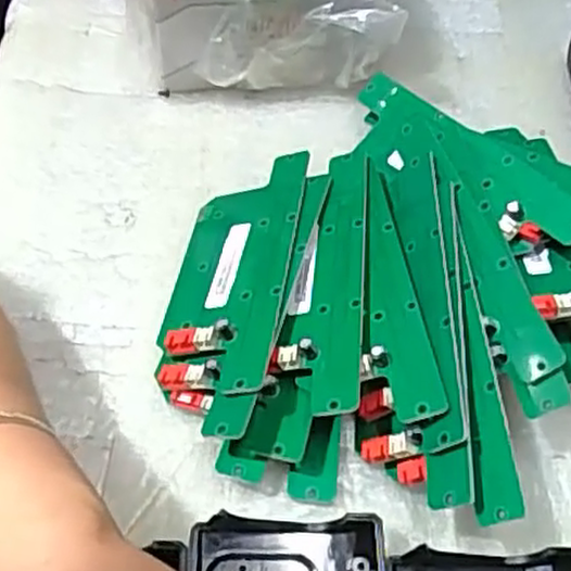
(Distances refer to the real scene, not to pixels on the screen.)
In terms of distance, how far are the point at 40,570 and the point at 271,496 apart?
0.408 ft

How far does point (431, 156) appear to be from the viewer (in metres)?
0.357

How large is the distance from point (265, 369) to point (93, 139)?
6.61 inches

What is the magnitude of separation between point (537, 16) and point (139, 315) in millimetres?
312

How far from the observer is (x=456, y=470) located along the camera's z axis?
0.929 ft

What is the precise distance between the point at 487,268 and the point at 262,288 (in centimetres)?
9.4

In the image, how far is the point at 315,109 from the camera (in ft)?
1.386

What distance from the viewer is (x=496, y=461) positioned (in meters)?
0.285

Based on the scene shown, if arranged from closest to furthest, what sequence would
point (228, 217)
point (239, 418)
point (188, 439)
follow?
point (239, 418) → point (188, 439) → point (228, 217)

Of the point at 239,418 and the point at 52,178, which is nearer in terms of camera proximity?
the point at 239,418

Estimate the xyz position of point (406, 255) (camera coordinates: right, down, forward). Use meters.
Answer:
(0.051, -0.013, 0.334)

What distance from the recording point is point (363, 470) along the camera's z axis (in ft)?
1.042

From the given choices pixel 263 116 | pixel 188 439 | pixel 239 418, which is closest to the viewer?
pixel 239 418

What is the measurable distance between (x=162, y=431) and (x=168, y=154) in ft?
0.492

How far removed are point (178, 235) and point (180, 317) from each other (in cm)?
6.1

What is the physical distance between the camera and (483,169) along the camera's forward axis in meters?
0.352

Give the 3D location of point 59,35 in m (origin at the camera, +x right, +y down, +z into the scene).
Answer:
(-0.133, -0.147, 0.443)

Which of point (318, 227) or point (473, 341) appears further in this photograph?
point (318, 227)

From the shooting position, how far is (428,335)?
0.306 m

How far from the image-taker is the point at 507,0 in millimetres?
492

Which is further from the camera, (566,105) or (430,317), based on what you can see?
(566,105)

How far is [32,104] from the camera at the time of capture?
0.414 m

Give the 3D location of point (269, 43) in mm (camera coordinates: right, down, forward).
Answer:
(-8, -127, 401)
